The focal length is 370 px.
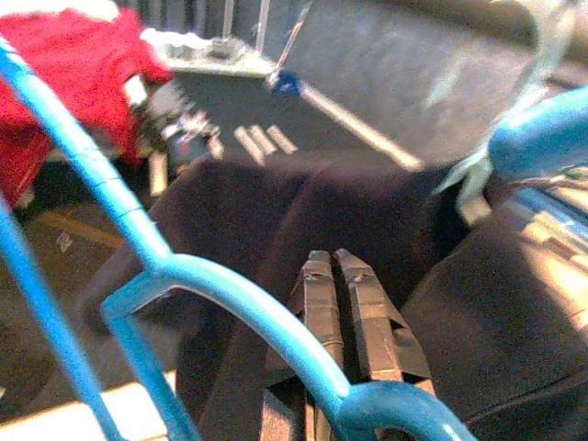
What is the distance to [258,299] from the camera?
7.5cm

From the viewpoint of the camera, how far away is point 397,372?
2.63 inches

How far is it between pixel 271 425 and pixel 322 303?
27mm

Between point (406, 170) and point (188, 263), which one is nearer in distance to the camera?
point (188, 263)

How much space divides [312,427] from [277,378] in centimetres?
1.1

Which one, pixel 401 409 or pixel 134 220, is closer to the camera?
pixel 401 409

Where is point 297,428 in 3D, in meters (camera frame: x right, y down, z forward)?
(0.000, 0.039, 0.066)

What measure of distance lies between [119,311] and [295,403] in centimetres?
6.0

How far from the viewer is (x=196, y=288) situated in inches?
3.26

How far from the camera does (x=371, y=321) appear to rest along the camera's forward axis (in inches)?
3.02

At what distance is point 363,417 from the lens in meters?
0.06

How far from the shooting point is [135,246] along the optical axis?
92mm

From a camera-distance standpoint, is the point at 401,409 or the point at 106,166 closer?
the point at 401,409

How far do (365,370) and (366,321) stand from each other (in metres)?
0.01

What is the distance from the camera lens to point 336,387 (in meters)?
0.07

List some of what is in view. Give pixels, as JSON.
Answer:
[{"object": "blue hanger", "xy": [185, 277]}]

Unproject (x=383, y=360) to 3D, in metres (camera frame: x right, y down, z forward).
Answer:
(0.017, 0.027, 0.069)

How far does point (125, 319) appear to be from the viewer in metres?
0.10
